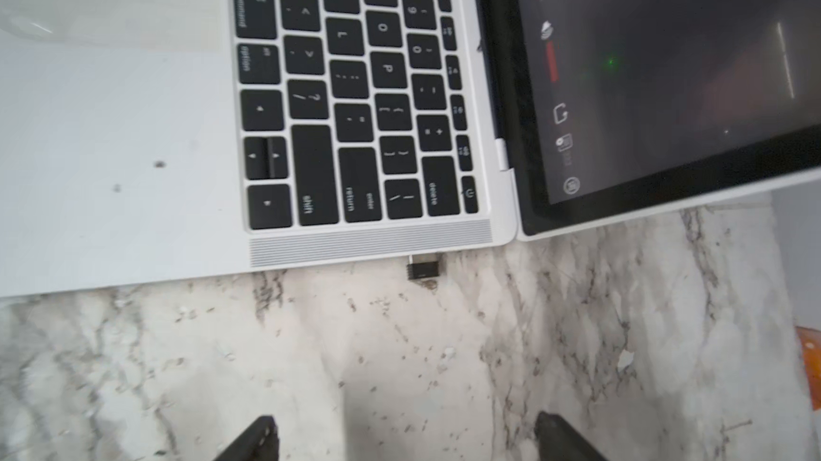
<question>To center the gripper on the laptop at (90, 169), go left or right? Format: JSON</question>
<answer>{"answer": "left"}</answer>
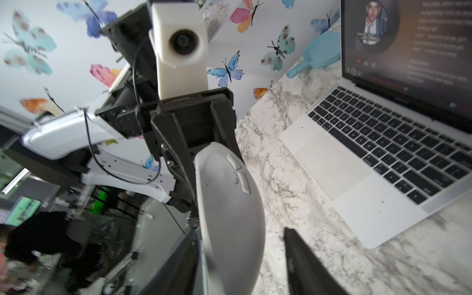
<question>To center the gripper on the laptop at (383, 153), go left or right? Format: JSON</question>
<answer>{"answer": "right"}</answer>
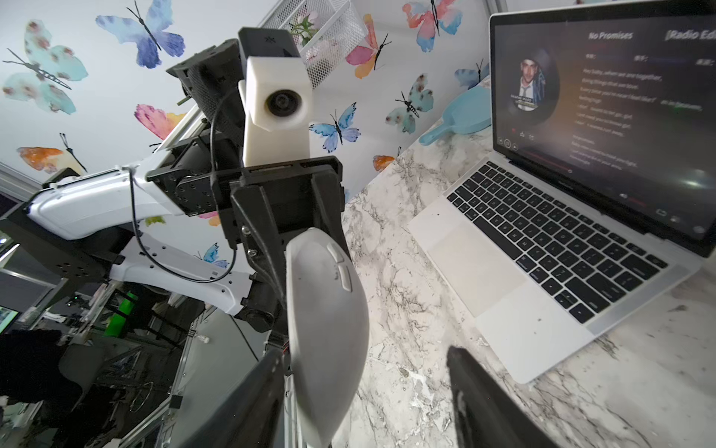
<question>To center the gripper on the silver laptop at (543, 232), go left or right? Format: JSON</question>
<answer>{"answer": "right"}</answer>
